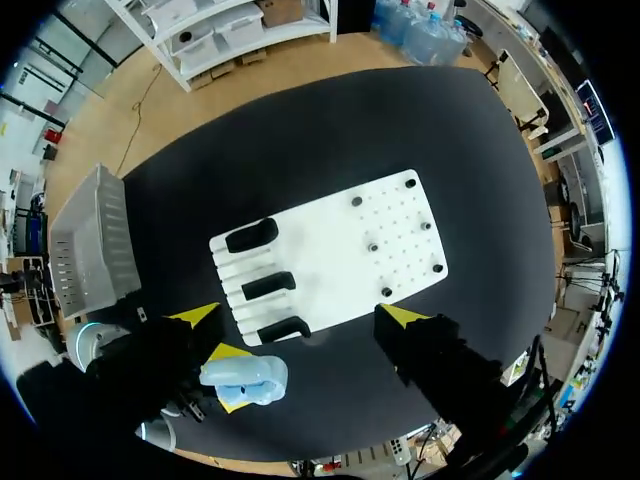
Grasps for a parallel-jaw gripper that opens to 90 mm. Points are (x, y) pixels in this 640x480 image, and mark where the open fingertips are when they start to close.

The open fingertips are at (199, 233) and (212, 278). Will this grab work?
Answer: No

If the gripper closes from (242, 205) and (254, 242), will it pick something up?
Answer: No

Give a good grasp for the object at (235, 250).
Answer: [[249, 218], [262, 256]]

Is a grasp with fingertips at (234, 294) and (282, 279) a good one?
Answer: No

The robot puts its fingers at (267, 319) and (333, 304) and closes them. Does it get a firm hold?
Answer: No

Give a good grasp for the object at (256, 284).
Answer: [[266, 266], [277, 299]]

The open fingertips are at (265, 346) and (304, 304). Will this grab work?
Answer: Yes

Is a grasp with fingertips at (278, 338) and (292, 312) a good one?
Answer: No

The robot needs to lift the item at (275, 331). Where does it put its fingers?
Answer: [[279, 311], [291, 340]]

